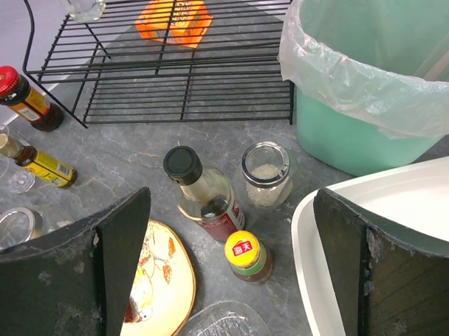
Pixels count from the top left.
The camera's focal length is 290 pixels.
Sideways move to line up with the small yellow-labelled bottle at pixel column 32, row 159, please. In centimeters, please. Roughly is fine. Looks like 32 cm left.
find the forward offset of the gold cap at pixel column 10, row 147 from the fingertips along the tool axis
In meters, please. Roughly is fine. I'd say 0.21 m.
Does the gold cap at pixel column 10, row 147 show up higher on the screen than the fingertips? Yes.
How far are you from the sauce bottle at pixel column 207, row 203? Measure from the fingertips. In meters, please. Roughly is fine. 0.16 m away.
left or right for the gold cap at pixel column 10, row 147 Left, as far as I can tell.
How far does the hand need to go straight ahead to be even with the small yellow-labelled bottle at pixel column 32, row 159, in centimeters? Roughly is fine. About 22 cm, forward only.
